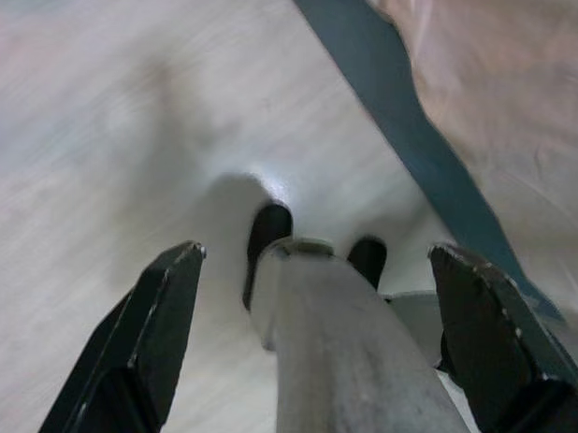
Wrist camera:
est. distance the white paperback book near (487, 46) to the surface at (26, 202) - Can't see any white paperback book
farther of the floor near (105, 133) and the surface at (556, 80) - The floor near (105, 133)
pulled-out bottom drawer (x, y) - Not visible
